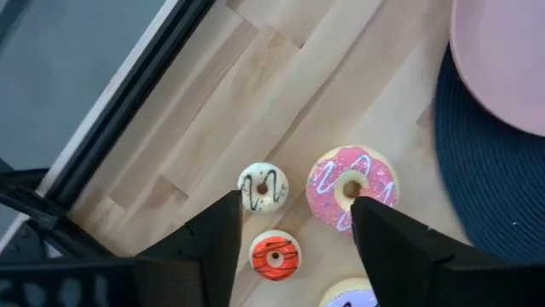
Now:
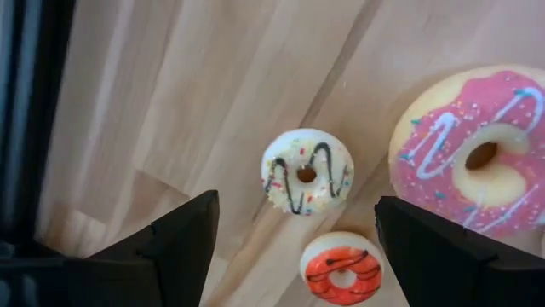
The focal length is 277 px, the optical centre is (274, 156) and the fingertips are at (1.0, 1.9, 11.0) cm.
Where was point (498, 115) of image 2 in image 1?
[352, 165]
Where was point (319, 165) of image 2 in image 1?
[269, 182]
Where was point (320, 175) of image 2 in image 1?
[270, 189]
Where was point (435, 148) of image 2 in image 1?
[325, 178]
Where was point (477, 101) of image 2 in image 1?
[343, 157]
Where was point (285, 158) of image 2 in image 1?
[252, 175]
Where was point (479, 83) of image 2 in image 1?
[346, 150]
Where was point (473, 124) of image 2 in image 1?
[341, 167]
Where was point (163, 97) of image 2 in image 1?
[190, 134]
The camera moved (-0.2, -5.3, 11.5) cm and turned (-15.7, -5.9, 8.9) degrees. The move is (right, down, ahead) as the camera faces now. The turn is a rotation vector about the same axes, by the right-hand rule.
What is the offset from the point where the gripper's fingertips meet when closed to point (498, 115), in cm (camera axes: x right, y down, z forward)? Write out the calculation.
In image 1: (352, 165)
Lens distortion: small
Corrected for the turn = (352, 165) rotated by (15.7, 5.9, -8.9) degrees = (382, 71)
Disparity in x = 382 - 498 = -116 px
Pixels from centre = 382 - 274 = 108 px
Depth = (focal length * move right - pixels from centre * move ahead) / disparity = (277 * (-0.2) - 108 * 11.5) / (-116) = (-55.4 - 1242) / (-116) = -1297.4 / (-116) = 11.2 cm
Right of the camera = (x - centre x) * depth / focal length = (498 - 274) * 11.2 / 277 = 9.1 cm
Down from the camera = (y - centre y) * depth / focal length = (115 - 156) * 11.2 / 277 = -1.7 cm
From the fingertips = (right, down, depth) - fingertips = (9.1, -1.7, 11.2) - (1.0, 1.9, 11.0) = (8.1, -3.6, 0.2) cm
Between the fingers? no
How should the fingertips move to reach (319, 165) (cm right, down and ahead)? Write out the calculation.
In image 1: (269, 182)
Lens distortion: small
Corrected for the turn = (269, 182) rotated by (15.7, 5.9, -8.9) degrees = (296, 104)
Disparity in y = 104 - 165 = -61 px
Pixels from centre = 104 - 156 = -52 px
Depth = (focal length * move down - pixels from centre * move ahead) / disparity = (277 * (-5.3) - (-52) * 11.5) / (-61) = (-1468.1 - (-598)) / (-61) = -870.1 / (-61) = 14.3 cm
Right of the camera = (x - centre x) * depth / focal length = (319 - 274) * 14.3 / 277 = 2.3 cm
Down from the camera = (y - centre y) * depth / focal length = (165 - 156) * 14.3 / 277 = 0.5 cm
From the fingertips = (right, down, depth) - fingertips = (2.3, 0.5, 14.3) - (1.0, 1.9, 11.0) = (1.3, -1.4, 3.3) cm
Between the fingers? no
